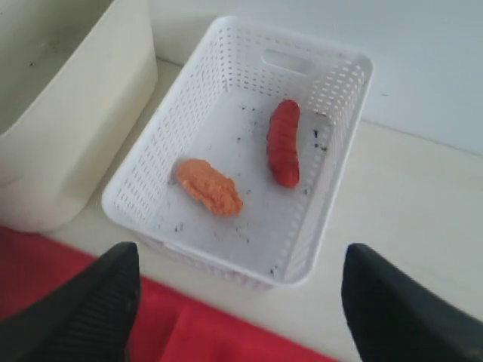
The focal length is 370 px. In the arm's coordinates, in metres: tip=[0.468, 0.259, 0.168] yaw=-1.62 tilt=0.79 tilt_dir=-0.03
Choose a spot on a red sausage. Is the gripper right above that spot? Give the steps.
Red sausage: pixel (284, 121)
Where the gripper would land: (239, 312)
Gap right in the image ≈ 0.041 m
Gap up in the image ≈ 0.171 m
Image right, in the arm's axes = (cos(yaw), sin(yaw)) = (cos(-1.62), sin(-1.62)) = (-0.049, -0.999)
Image up, in the arm's axes = (-sin(yaw), cos(yaw)) = (0.999, -0.049)
Move = gap right × image right + gap up × image up = 0.041 × (-0.049, -0.999) + 0.171 × (0.999, -0.049) = (0.169, -0.049) m
Target = tip + move = (0.468, 0.259) + (0.169, -0.049) = (0.637, 0.210) m
Distance to move = √(0.169² + (-0.049)²) = 0.176 m
Lined up (within 0.02 m)? 0.176 ≥ 0.02, so no
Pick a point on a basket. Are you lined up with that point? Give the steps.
Basket: pixel (247, 65)
Where the gripper would land: (239, 312)
Gap right in the image ≈ 0.005 m
Gap up in the image ≈ 0.228 m
Image right, in the arm's axes = (cos(yaw), sin(yaw)) = (cos(-1.62), sin(-1.62)) = (-0.049, -0.999)
Image up, in the arm's axes = (-sin(yaw), cos(yaw)) = (0.999, -0.049)
Move = gap right × image right + gap up × image up = 0.005 × (-0.049, -0.999) + 0.228 × (0.999, -0.049) = (0.228, -0.016) m
Target = tip + move = (0.468, 0.259) + (0.228, -0.016) = (0.696, 0.243) m
Distance to move = √(0.228² + (-0.016)²) = 0.229 m
Lined up (within 0.02 m)? 0.229 ≥ 0.02, so no
